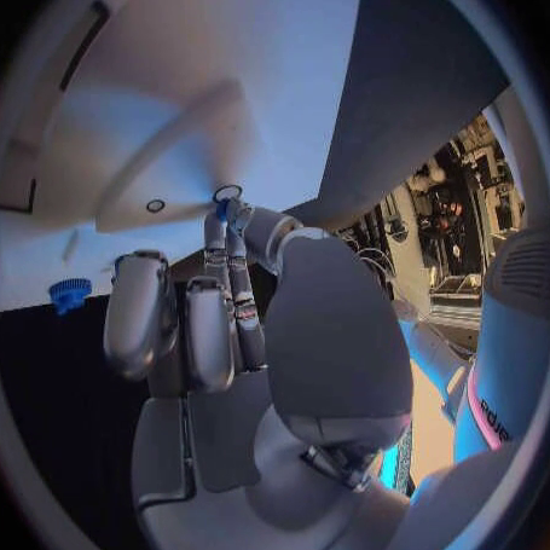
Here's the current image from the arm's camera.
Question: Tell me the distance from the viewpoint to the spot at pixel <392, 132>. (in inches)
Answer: 4 inches

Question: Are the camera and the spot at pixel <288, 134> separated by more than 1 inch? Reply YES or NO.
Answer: YES

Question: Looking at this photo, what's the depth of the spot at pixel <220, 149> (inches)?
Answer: 3 inches

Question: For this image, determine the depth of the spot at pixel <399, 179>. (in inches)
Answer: 8 inches

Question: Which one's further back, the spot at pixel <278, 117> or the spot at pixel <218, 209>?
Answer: the spot at pixel <218, 209>

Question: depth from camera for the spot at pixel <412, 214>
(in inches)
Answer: 71 inches

